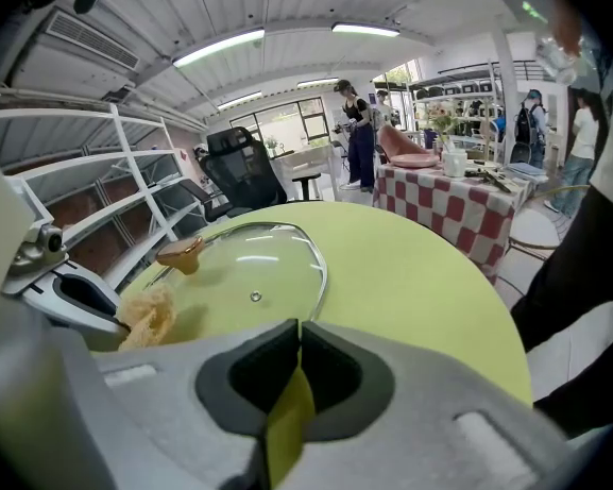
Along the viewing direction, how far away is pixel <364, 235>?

I'd say 0.209 m.

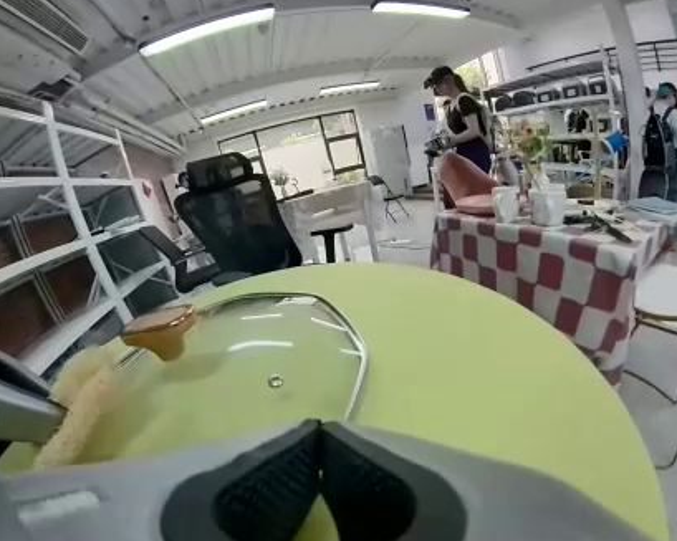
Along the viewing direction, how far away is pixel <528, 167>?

I'd say 0.729 m.

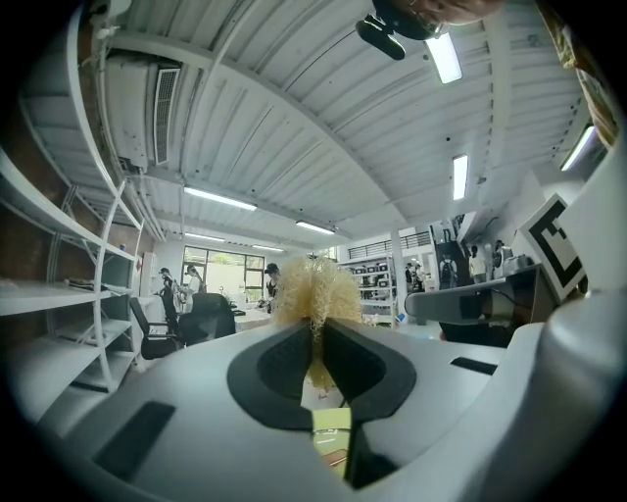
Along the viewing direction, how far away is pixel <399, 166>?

I'd say 2.017 m.

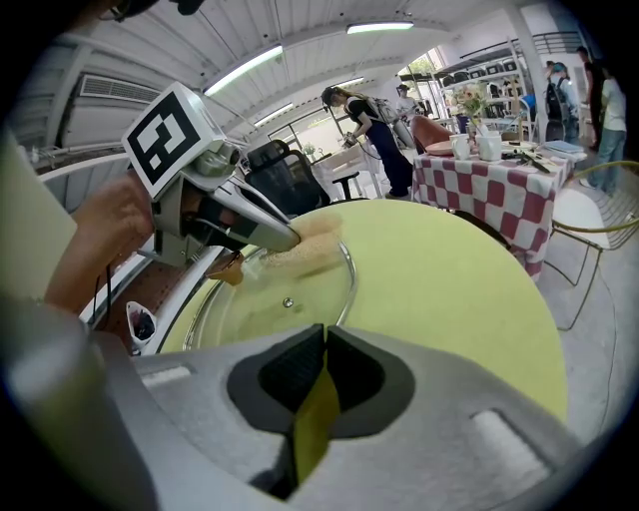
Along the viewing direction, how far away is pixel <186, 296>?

I'd say 0.919 m.

